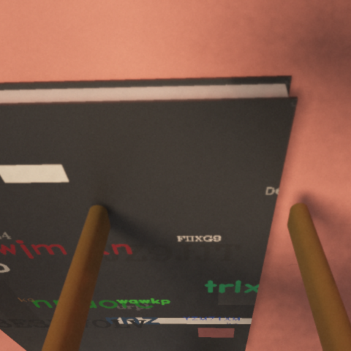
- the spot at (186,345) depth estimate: 0.233 meters.
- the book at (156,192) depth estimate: 0.119 meters.
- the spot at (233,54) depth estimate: 0.092 meters.
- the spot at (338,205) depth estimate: 0.136 meters.
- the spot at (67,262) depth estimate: 0.157 meters.
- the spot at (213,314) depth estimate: 0.193 meters.
